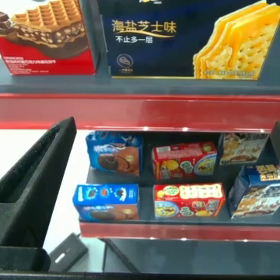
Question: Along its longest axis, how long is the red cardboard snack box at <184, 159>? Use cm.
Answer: 13.8 cm.

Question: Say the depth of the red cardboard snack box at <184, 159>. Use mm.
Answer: 550 mm.

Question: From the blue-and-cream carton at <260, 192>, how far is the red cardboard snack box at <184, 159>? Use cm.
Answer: 16.3 cm.

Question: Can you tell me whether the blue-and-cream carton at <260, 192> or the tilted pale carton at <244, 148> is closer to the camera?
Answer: The blue-and-cream carton.

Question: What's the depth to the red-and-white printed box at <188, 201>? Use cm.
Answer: 49.2 cm.

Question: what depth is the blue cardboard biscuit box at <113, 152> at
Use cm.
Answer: 56.4 cm.

